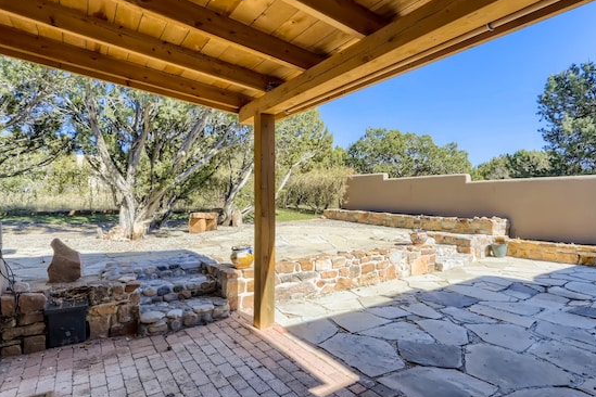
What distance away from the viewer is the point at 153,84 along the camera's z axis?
3.15 meters

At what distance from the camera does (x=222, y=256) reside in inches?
213

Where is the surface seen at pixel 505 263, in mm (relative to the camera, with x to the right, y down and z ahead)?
(4658, 1450, 7121)

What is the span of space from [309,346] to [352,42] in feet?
9.26

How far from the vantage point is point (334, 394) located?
245 centimetres

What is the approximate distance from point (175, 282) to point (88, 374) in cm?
156

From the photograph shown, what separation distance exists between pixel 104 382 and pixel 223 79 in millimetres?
2750

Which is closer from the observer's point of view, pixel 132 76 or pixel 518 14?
pixel 518 14

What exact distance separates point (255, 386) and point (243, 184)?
787cm

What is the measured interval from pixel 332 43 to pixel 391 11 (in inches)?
23.1

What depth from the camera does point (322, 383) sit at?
2592 millimetres

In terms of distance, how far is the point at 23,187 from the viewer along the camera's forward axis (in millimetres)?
10566

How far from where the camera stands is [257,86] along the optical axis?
3.23 metres

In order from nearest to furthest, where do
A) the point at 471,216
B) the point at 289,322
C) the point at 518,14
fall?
the point at 518,14, the point at 289,322, the point at 471,216

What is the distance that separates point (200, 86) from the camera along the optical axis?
11.2ft

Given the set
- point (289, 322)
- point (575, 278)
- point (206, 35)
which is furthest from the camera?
point (575, 278)

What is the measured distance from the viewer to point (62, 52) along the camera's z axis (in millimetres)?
2662

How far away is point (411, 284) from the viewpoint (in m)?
5.51

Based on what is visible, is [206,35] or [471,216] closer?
[206,35]

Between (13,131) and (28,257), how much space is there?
5.72 metres

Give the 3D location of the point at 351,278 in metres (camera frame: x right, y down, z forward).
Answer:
(0.86, 1.29, 5.19)

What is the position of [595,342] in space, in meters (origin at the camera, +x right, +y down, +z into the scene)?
(3.15, 1.52, 3.34)
